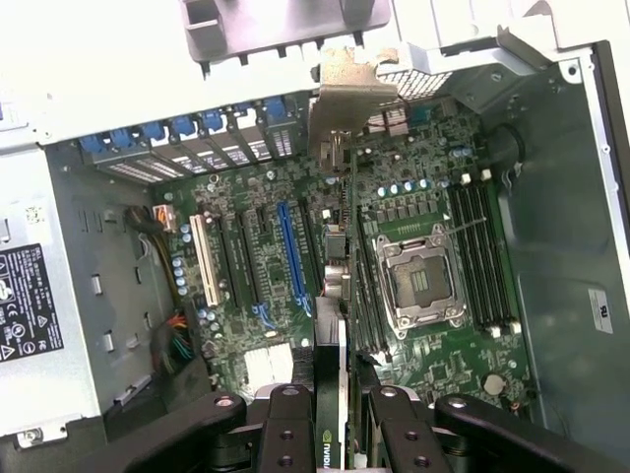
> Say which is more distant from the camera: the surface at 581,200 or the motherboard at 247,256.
the motherboard at 247,256
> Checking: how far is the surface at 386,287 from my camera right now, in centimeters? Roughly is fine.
37 cm
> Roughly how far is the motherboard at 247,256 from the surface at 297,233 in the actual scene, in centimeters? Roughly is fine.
5 cm
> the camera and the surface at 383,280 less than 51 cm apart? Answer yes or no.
yes
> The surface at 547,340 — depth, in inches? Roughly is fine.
13 in
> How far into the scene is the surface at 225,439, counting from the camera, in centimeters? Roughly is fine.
10 cm
